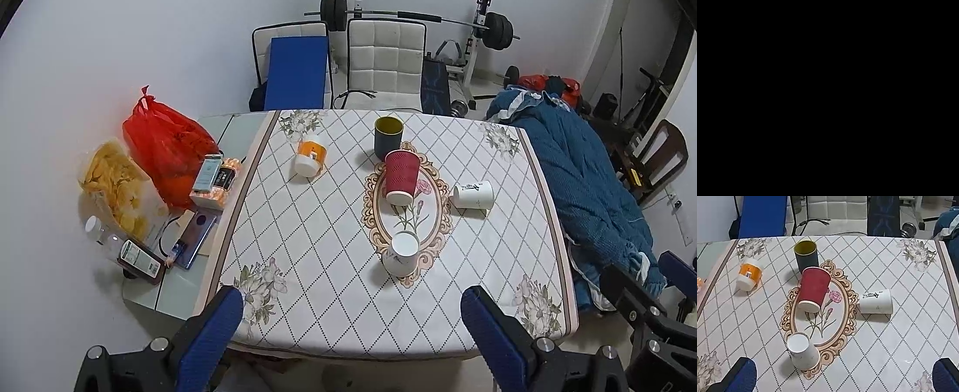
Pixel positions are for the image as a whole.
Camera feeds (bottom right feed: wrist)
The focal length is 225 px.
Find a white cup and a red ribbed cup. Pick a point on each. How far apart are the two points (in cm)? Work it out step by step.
White cup: pixel (803, 352), depth ≈ 49.3 cm
Red ribbed cup: pixel (813, 289), depth ≈ 60.9 cm
Offset in the image plane ≈ 14.7 cm
Depth offset = 60.9 - 49.3 = 11.6 cm
Straight-line distance = √(offset in the image plane² + depth offset²) = √(14.7² + 11.6²) = 18.7 cm
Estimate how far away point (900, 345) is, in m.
0.585
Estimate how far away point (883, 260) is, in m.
0.782
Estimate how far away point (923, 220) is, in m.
2.142
